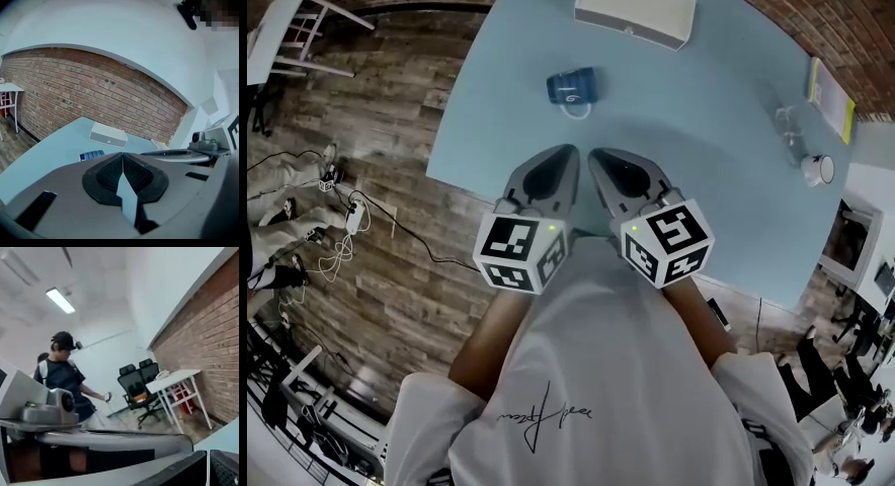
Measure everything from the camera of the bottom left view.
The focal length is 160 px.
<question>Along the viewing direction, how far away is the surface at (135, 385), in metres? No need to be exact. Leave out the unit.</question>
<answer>3.13</answer>
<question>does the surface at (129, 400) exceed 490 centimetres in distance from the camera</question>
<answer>no</answer>
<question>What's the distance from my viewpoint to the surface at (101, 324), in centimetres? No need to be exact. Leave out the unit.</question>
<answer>441</answer>
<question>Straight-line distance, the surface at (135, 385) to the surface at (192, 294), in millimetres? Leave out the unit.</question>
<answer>2279</answer>
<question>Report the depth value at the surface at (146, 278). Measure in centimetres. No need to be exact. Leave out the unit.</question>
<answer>188</answer>
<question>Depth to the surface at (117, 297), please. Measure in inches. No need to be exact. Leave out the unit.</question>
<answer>172</answer>
